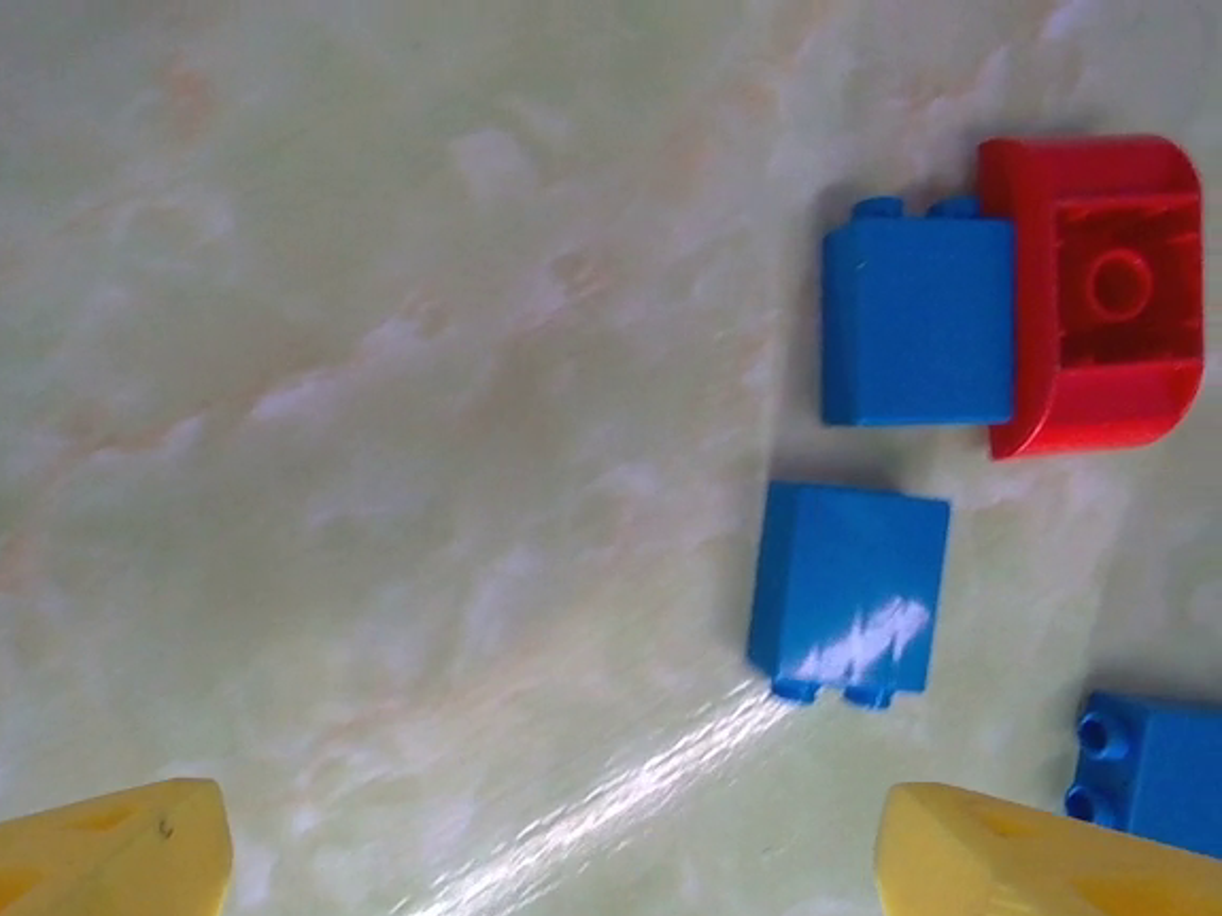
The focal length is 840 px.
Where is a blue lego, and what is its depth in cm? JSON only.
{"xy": [851, 557], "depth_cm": 15.8}
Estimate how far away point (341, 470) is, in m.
0.159
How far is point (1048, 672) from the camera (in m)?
0.182
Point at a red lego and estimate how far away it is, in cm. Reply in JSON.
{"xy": [1106, 211], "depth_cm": 15.2}
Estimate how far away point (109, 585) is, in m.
0.156
